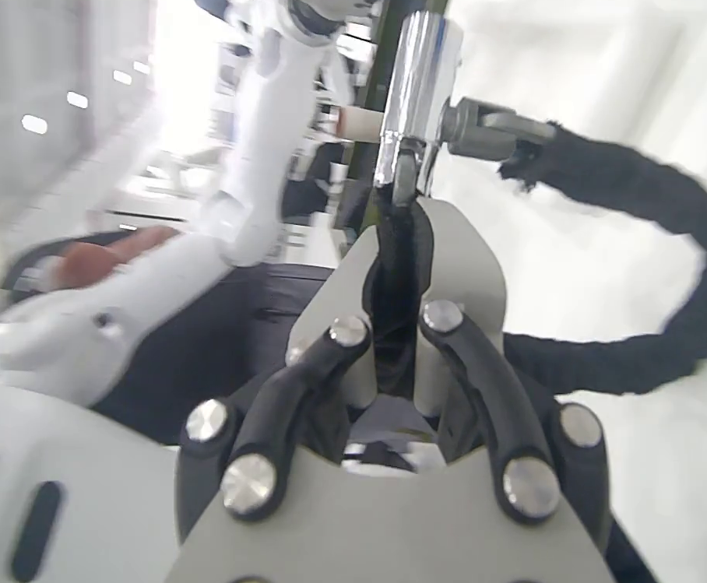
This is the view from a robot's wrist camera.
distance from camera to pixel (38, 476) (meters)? 0.303 m
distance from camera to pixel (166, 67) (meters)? 5.071 m
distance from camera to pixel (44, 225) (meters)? 4.856 m
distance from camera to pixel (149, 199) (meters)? 5.356 m
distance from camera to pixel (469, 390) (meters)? 0.076 m
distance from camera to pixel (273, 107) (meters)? 0.456 m
